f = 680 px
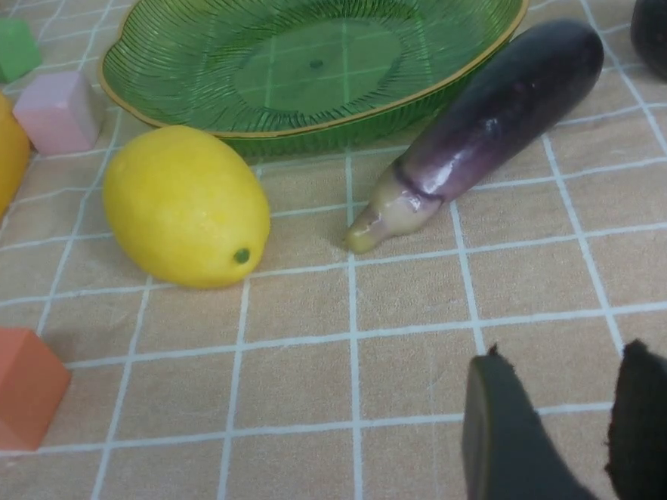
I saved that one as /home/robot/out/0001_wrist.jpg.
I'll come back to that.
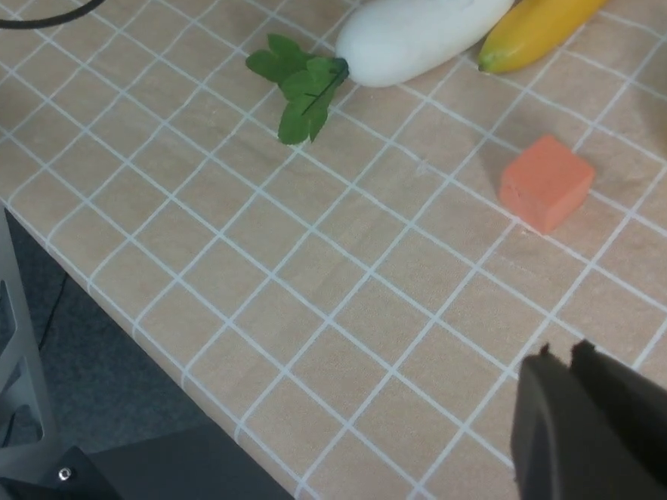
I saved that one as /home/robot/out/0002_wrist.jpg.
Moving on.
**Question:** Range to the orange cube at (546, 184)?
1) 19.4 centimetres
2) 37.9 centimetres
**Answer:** 2)

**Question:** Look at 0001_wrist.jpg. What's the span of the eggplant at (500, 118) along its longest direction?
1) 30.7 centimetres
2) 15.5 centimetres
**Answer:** 2)

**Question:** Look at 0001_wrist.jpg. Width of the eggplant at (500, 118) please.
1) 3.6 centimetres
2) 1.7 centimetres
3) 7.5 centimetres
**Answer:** 1)

